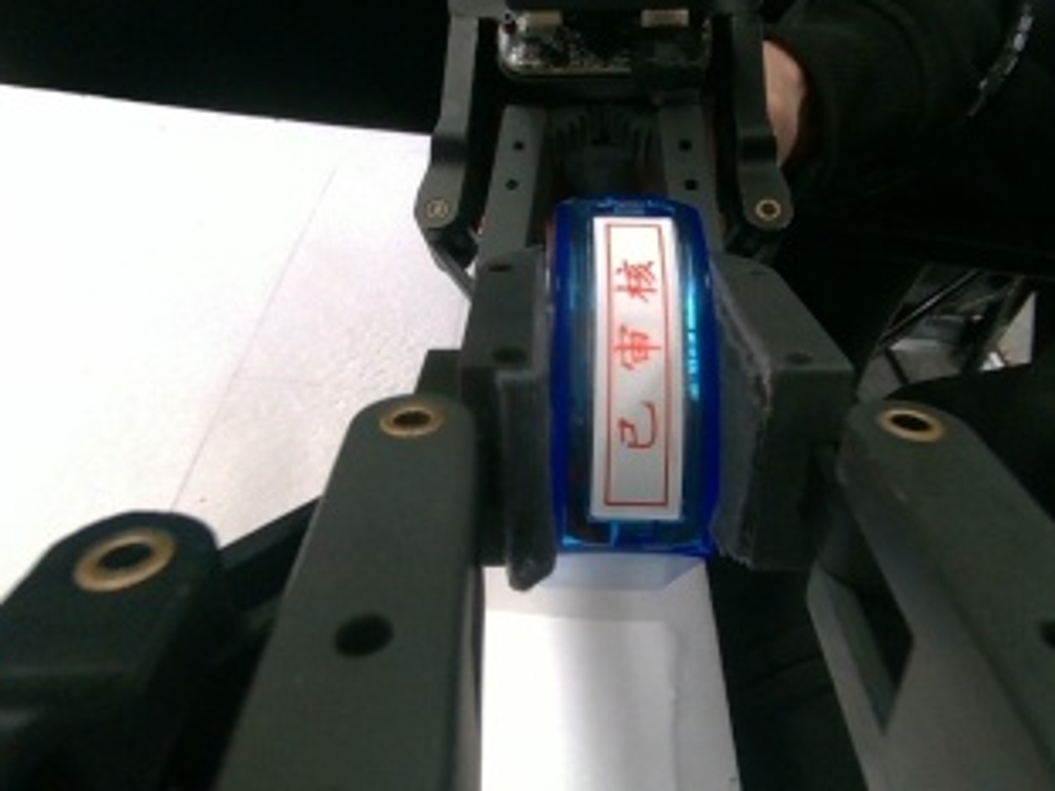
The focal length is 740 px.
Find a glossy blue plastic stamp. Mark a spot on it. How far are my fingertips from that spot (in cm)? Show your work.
Where the fingertips would meet: pixel (602, 351), depth ≈ 10.8 cm
Glossy blue plastic stamp: pixel (636, 354), depth ≈ 10.1 cm
Forward = object depth - fingertip depth = 10.1 - 10.8 = -0.7 cm
Right of the fingertips ≈ 0.4 cm
Down from the fingertips ≈ 0.1 cm
Straight-line distance = sqrt(forward^2 + right^2 + down^2) = sqrt((-0.7)^2 + 0.4^2 + 0.1^2) = 0.8 cm
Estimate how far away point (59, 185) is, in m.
0.406
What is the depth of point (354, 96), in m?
0.645
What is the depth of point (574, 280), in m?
0.107
